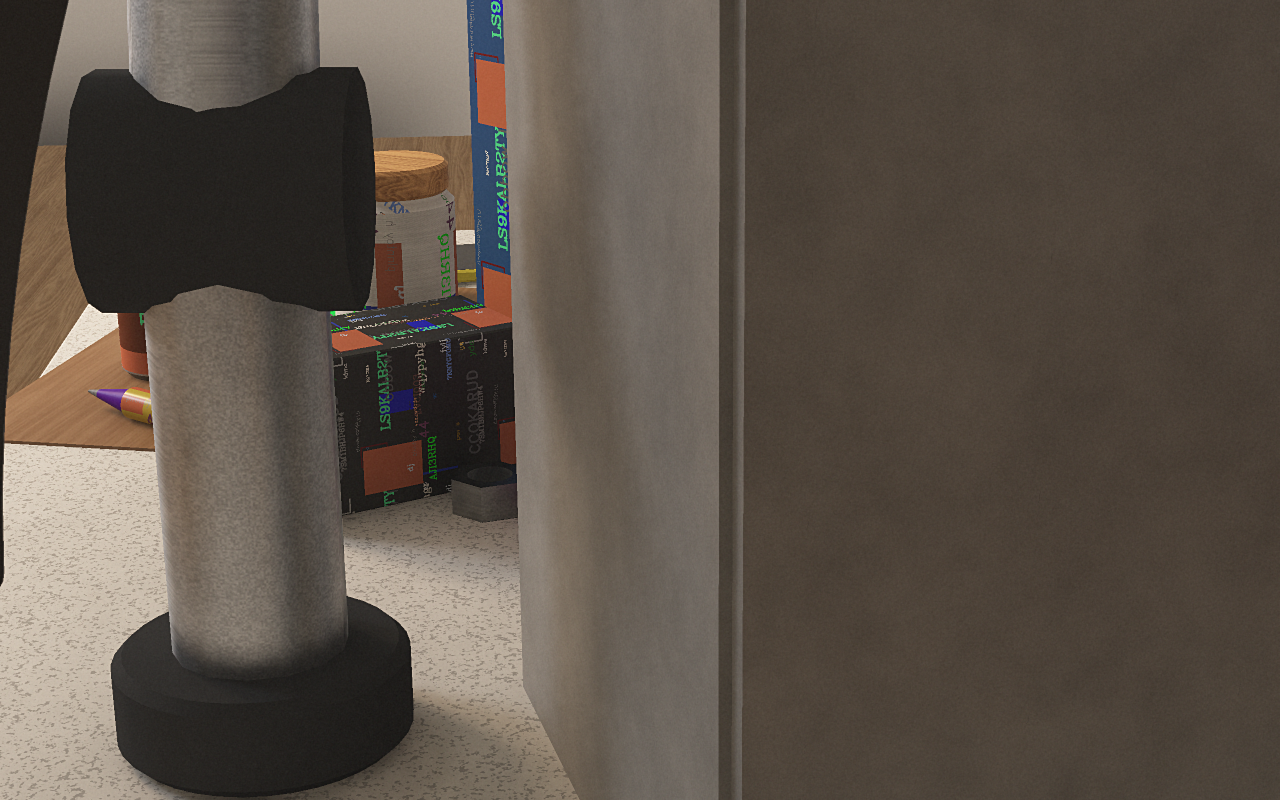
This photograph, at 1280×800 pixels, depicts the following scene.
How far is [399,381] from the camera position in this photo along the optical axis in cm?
96.2

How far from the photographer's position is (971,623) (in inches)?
21.06

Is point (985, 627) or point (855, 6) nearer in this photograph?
point (855, 6)

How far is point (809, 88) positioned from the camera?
0.481 meters

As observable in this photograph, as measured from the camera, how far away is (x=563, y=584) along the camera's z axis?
706 mm

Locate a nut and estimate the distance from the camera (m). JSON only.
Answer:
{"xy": [485, 491], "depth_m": 0.955}

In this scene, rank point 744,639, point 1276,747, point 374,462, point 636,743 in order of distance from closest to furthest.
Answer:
point 744,639 → point 1276,747 → point 636,743 → point 374,462

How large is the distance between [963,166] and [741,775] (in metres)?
0.161

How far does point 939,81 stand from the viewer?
0.489 metres

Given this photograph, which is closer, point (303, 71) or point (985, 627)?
point (985, 627)

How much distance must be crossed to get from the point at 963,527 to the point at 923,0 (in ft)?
0.431

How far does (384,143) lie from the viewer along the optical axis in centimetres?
559.8

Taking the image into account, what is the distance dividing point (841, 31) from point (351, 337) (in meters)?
0.528

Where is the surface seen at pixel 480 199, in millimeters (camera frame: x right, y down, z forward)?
(-93, -117, 1231)

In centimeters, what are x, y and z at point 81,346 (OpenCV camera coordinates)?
(-32.7, -3.1, 123.8)

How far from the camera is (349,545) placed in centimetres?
93.4

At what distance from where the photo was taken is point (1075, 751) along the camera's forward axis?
0.555 meters

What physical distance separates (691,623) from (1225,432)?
14.5cm
